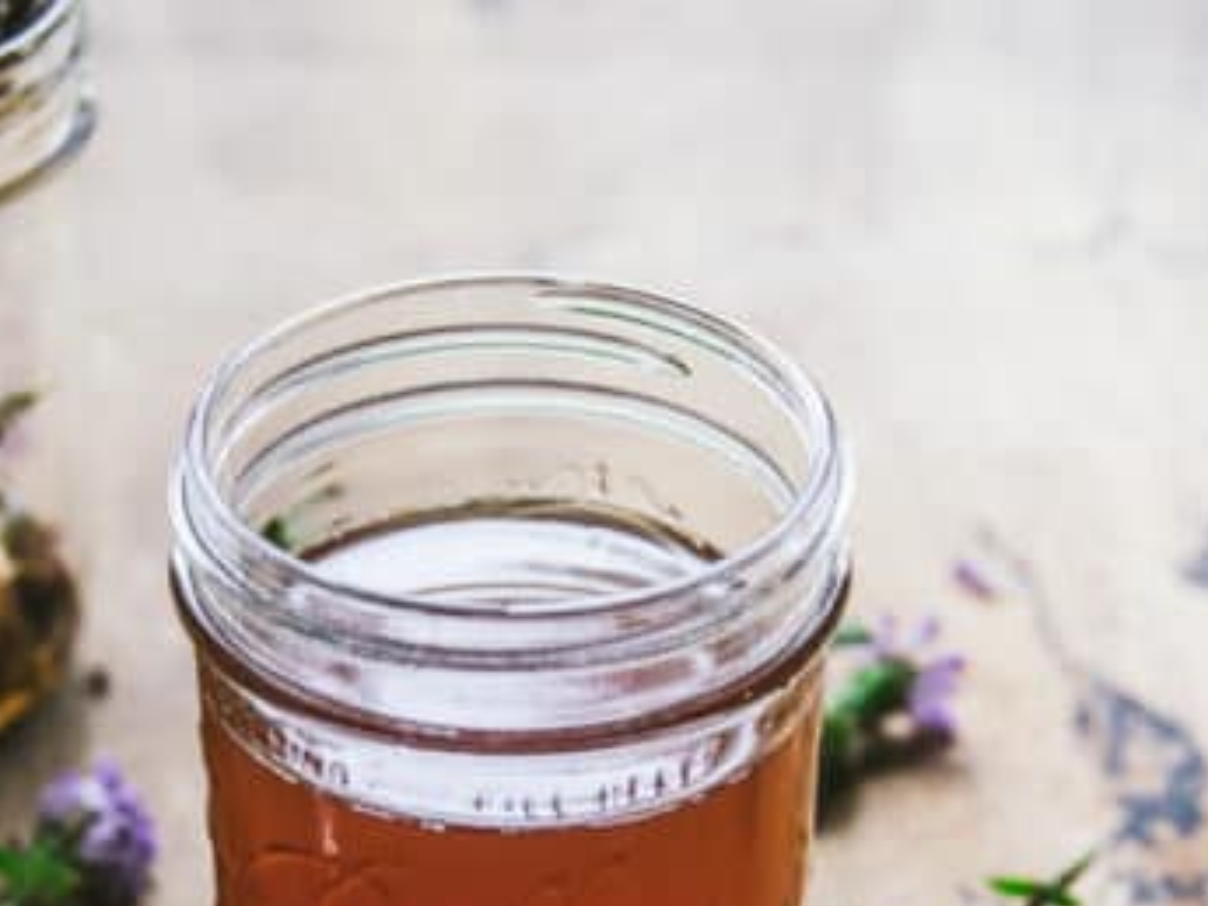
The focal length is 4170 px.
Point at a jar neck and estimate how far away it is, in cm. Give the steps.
Location: (537, 459)
Edges: (173, 508), (838, 515)
Size in pixels = sqrt((838 - 173)^2 + (515 - 508)^2) = 665 px
Actual size: about 9.1 cm
Distance from the camera = focal length * actual size / size in pixels = 4170 * 9.1 / 665 = 57.1 cm
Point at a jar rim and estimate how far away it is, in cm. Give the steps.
Location: (582, 606)
Edges: (183, 453), (842, 453)
Size in pixels = 842 - 183 = 659 px
Actual size: about 8.6 cm
Distance from the camera = focal length * actual size / size in pixels = 4170 * 8.6 / 659 = 54.4 cm
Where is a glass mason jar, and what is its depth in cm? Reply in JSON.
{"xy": [509, 767], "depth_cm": 53.0}
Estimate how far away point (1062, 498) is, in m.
0.741
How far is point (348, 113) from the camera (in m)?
0.849
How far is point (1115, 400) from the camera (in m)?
0.767
